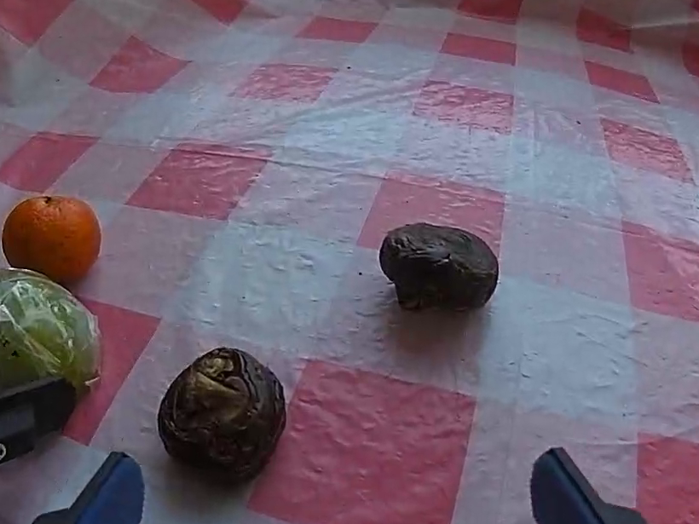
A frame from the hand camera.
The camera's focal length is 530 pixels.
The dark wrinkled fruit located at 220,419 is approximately 3.4 cm in width.
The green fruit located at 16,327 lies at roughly 14.5 cm from the camera.
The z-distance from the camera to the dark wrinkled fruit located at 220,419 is 13.8 cm.
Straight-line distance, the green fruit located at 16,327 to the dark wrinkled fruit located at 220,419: 7.5 cm.
